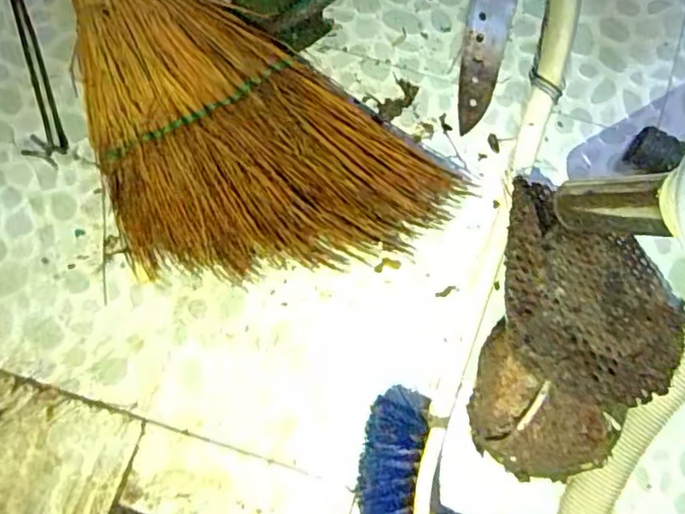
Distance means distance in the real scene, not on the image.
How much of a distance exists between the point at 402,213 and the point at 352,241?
0.129 ft

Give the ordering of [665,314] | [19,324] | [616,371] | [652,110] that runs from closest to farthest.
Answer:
[616,371], [665,314], [652,110], [19,324]

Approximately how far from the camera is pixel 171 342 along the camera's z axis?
1.551 ft

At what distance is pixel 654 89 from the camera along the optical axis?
0.426 meters

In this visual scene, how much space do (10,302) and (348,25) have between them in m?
0.323

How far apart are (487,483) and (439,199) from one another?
0.645 ft

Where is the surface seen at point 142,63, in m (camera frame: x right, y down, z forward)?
(-0.143, -0.143, 0.450)

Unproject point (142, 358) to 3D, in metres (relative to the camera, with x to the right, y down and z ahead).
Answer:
(-0.139, 0.067, 0.475)

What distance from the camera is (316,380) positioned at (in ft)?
1.496

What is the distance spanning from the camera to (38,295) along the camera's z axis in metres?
0.487

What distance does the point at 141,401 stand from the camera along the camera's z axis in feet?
1.556

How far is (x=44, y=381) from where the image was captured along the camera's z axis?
48.4 centimetres

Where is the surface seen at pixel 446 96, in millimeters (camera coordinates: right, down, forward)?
(80, -124, 448)

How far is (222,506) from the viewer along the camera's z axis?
18.25 inches

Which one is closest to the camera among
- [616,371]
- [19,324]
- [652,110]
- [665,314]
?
[616,371]

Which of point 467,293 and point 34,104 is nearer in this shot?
point 467,293

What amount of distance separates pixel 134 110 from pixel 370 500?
31.0cm

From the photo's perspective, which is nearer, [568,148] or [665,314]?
[665,314]

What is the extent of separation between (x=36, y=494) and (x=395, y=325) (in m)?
0.270

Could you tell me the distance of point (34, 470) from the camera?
48.0 centimetres

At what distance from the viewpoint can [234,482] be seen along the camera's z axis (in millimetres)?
463

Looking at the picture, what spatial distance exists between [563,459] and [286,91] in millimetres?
302

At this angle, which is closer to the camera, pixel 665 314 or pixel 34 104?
pixel 665 314
